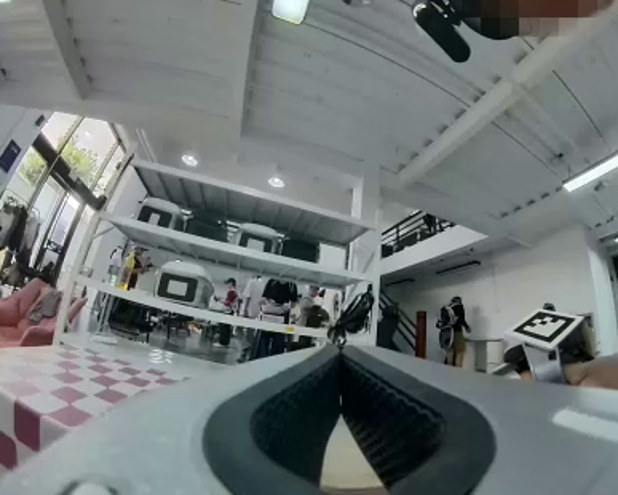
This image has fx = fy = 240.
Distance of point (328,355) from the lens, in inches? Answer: 3.9 in, roughly.
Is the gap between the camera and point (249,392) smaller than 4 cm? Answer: no
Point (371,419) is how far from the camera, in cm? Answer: Maybe 8.5 cm.
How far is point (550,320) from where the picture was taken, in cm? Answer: 18.4 cm or so.
